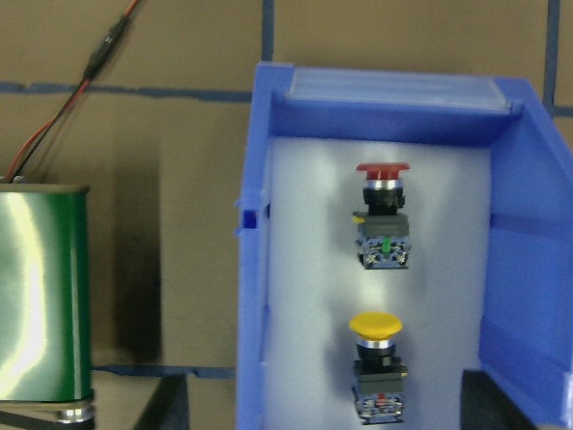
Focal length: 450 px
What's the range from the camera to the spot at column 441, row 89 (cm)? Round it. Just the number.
34

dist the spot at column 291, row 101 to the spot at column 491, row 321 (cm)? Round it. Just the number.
23

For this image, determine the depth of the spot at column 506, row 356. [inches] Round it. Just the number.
13

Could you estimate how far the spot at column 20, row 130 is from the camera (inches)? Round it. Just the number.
15

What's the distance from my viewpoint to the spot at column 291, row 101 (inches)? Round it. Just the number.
13

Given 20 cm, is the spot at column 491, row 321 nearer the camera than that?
No

